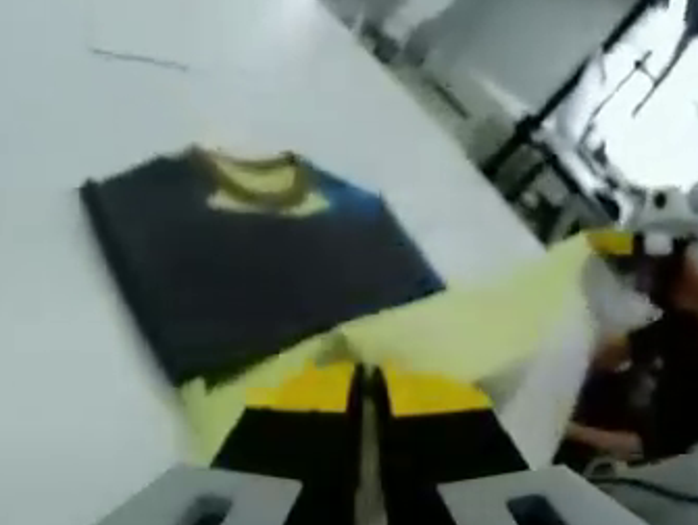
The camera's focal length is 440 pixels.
quick check: the spot at x=582, y=36 or the spot at x=488, y=130 closer to cam?
spot at x=488, y=130
So how far is the spot at x=488, y=130 from the spot at x=642, y=65 in cm? Leave out the unit.
93
Need the closer of the spot at x=63, y=344 and the spot at x=453, y=178 to the camera.
spot at x=63, y=344
The spot at x=642, y=65 vs the spot at x=332, y=65, which is nearer the lens?
spot at x=332, y=65
Under 110 cm from the camera, the spot at x=605, y=448?
yes
